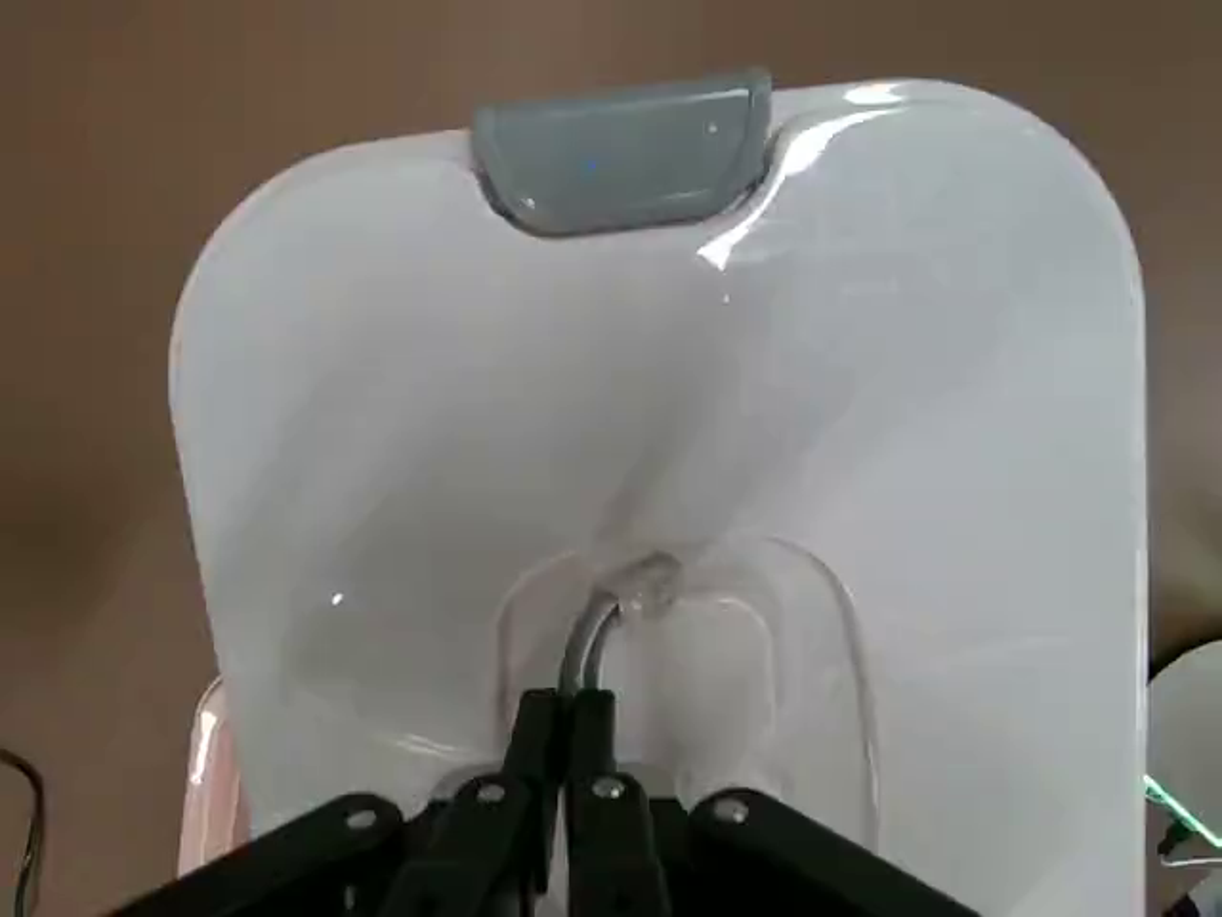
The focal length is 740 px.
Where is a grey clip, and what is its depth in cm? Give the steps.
Pixel: (655, 153)
Opposite edges: (485, 179), (766, 138)
Size in pixels = sqrt((766 - 485)**2 + (179 - 138)**2) = 284 px
Real size ~ 6.1 cm
Depth = focal length * real size / size in pixels = 740 * 6.1 / 284 = 15.9 cm
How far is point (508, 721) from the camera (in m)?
0.179
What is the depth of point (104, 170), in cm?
39.4
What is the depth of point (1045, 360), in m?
0.174
